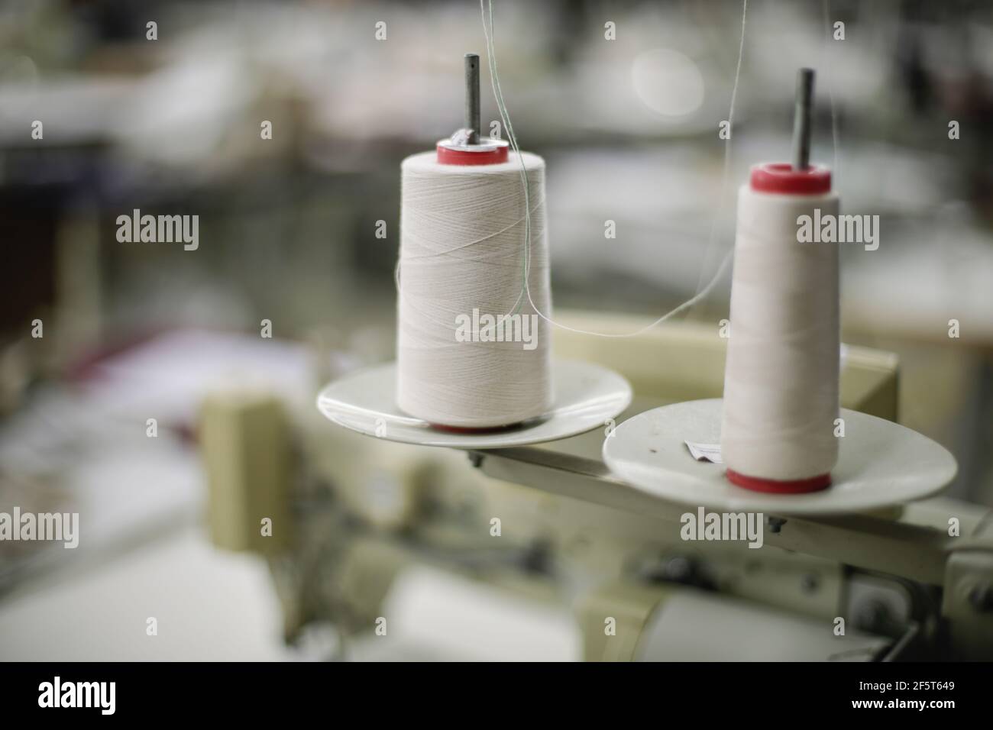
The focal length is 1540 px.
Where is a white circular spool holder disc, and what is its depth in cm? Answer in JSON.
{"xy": [851, 488], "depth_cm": 71.8}
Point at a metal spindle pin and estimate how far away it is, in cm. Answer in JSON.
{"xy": [803, 118], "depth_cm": 67.7}
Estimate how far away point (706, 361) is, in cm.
92.7
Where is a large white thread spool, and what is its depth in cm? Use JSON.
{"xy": [784, 337], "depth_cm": 70.1}
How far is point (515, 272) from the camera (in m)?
0.805
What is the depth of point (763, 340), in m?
0.706
